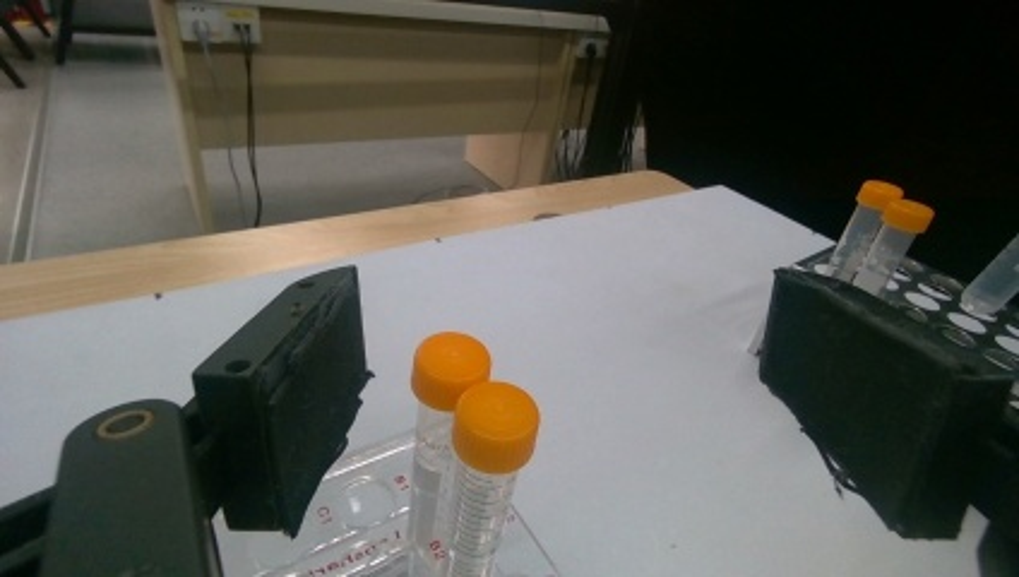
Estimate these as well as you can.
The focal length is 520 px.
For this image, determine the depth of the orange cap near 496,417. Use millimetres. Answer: Roughly 124mm.
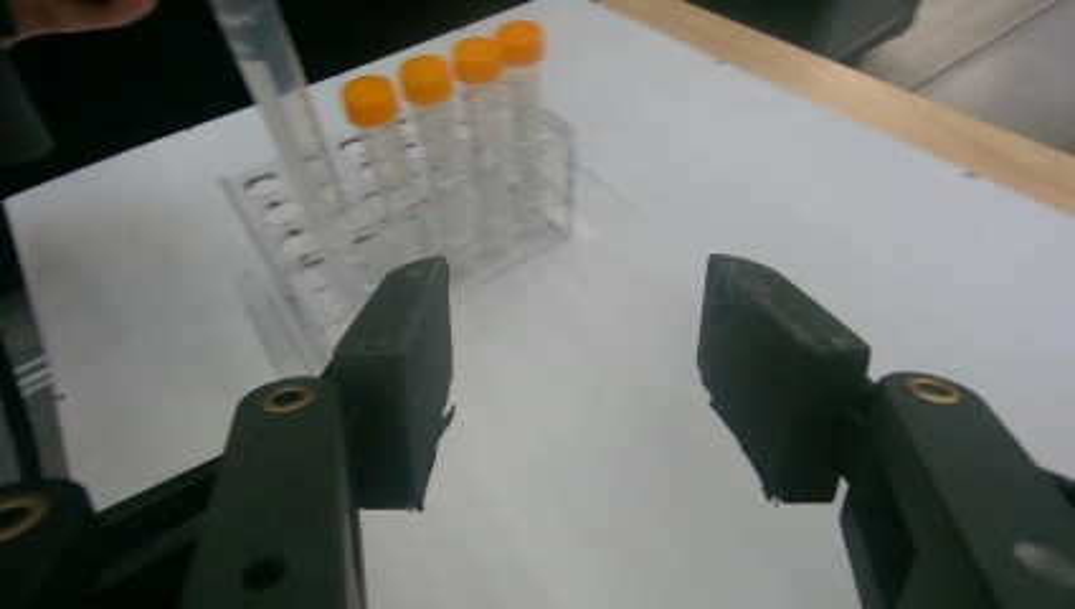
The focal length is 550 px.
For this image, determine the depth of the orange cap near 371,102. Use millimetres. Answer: Roughly 206mm.
